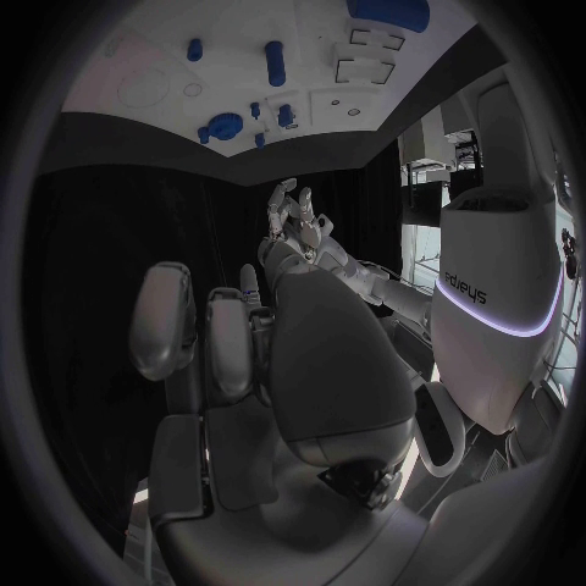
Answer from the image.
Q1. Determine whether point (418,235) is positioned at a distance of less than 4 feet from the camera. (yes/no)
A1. no

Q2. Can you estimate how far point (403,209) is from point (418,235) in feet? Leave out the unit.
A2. 5.4

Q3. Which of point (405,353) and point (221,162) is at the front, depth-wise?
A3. point (221,162)

